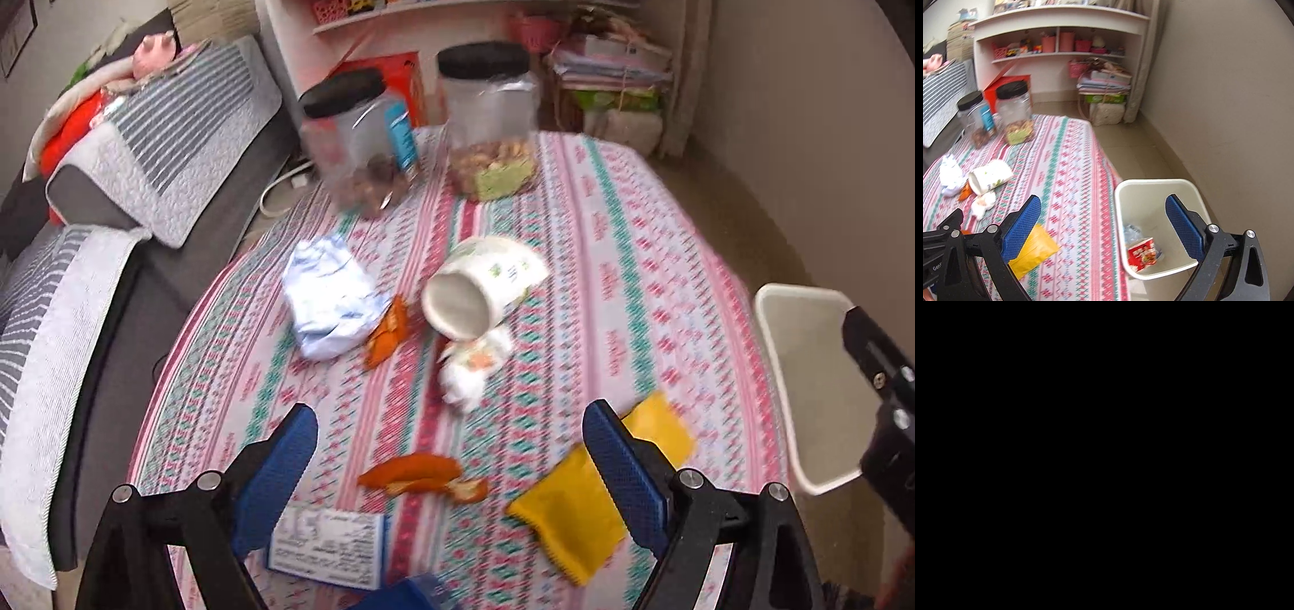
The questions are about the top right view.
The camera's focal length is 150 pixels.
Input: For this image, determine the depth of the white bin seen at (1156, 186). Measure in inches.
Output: roughly 14.4 in
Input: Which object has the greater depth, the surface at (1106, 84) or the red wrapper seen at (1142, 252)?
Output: the surface at (1106, 84)
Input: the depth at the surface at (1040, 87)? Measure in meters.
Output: roughly 1.123 m
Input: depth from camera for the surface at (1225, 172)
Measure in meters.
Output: roughly 0.455 m
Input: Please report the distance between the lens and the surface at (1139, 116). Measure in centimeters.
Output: roughly 105.6 cm
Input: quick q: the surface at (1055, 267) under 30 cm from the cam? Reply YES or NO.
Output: YES
